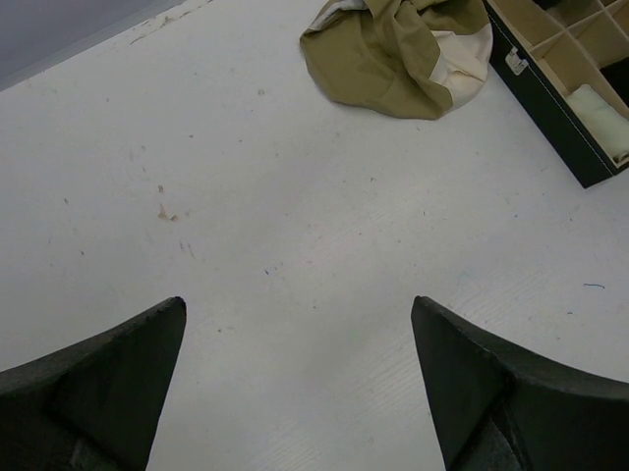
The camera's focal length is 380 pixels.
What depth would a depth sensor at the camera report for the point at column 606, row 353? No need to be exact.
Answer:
41 cm
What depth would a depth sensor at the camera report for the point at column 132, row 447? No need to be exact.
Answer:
10 cm
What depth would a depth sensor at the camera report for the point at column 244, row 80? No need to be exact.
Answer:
46 cm
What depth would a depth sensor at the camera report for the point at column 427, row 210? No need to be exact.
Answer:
44 cm
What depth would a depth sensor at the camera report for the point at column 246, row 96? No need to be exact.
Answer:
45 cm
